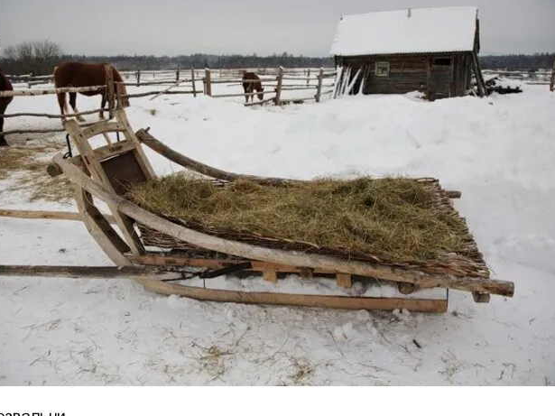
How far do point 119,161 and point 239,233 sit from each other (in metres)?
1.51

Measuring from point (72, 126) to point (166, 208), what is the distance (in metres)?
0.90

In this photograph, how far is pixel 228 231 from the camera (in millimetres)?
2728

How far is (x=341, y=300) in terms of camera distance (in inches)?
112

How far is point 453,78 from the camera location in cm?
1560

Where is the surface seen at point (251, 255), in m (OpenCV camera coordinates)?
(-0.16, 0.30, 2.56)

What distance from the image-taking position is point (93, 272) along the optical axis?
297 centimetres

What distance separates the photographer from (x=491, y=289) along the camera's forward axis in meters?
2.25

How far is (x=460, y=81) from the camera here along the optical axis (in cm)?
1594

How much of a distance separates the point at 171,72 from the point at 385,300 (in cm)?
3294

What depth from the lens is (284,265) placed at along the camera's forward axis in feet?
9.04

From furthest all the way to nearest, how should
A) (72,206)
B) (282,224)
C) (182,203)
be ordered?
(72,206) > (182,203) > (282,224)

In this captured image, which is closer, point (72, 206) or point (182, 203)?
point (182, 203)

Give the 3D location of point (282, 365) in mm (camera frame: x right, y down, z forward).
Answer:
(26, 950, 2522)

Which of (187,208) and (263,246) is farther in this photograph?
(187,208)

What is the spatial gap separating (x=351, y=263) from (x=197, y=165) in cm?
208

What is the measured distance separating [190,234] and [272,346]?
0.90 meters

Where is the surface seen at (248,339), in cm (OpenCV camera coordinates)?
(-19, 87, 273)

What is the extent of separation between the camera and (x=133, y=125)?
8959 millimetres

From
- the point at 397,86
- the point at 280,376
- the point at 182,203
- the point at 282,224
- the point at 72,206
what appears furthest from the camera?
the point at 397,86

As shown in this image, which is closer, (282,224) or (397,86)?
(282,224)

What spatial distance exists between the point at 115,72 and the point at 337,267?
10524mm

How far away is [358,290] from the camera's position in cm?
290
